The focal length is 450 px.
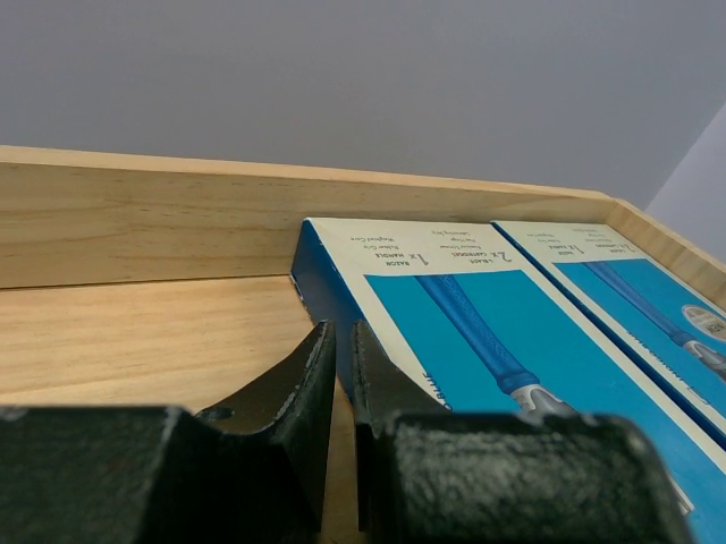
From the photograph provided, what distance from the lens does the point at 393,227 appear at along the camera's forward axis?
0.21 metres

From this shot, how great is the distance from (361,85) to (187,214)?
192mm

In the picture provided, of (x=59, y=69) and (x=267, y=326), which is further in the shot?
(x=59, y=69)

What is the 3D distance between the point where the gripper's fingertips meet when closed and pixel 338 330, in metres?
0.02

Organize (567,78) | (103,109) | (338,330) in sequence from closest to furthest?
(338,330) < (103,109) < (567,78)

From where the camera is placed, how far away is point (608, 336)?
0.636ft

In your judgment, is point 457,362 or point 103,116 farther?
point 103,116

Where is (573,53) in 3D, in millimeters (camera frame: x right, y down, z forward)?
(185, -195, 384)

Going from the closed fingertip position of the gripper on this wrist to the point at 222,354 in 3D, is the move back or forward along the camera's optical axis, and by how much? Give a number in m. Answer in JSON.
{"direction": "forward", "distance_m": 0.018}

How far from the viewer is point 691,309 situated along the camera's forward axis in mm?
237

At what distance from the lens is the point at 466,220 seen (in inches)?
9.72

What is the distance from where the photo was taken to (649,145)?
1.704ft

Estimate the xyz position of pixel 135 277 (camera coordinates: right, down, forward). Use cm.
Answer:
(-9.1, 0.0, 18.0)

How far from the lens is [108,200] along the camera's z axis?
15.8cm

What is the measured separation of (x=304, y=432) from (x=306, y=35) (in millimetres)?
264

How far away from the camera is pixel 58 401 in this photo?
136 mm

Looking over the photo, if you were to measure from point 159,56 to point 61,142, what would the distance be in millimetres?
75

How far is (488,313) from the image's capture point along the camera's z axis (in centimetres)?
18.2

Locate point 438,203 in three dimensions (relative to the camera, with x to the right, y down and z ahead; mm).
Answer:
(40, -38, 231)

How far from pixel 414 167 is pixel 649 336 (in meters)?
0.23

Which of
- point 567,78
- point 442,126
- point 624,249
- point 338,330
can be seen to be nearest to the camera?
point 338,330

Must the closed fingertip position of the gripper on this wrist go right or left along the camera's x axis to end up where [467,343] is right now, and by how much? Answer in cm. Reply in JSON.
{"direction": "right", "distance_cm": 4.4}

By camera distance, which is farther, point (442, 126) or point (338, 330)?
point (442, 126)

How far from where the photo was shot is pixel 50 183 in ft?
0.48

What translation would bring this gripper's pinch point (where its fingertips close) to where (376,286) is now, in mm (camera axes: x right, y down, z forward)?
(11, -14, 25)

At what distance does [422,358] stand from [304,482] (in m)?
0.07

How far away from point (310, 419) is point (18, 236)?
0.13m
